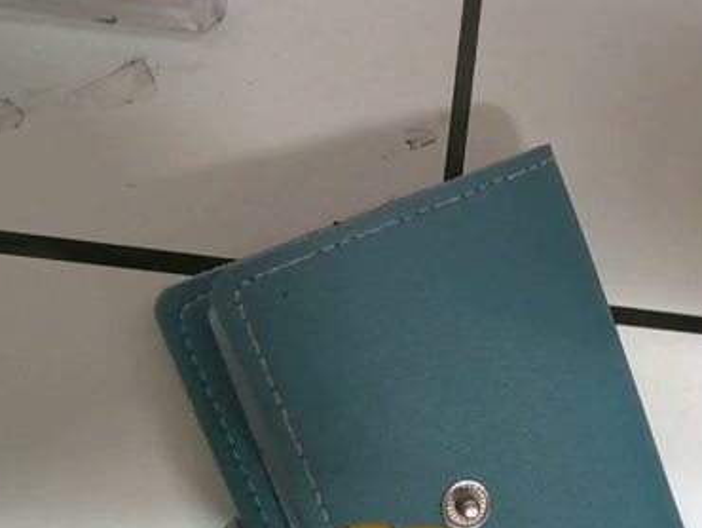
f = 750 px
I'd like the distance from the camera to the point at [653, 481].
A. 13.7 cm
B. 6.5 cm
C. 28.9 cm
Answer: A. 13.7 cm
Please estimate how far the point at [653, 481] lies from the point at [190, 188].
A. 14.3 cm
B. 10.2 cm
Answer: B. 10.2 cm
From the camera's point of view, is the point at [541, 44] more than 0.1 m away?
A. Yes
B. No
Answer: A. Yes
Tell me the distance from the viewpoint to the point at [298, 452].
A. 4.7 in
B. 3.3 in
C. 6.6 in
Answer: A. 4.7 in
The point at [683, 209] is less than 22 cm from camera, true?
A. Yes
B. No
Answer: A. Yes
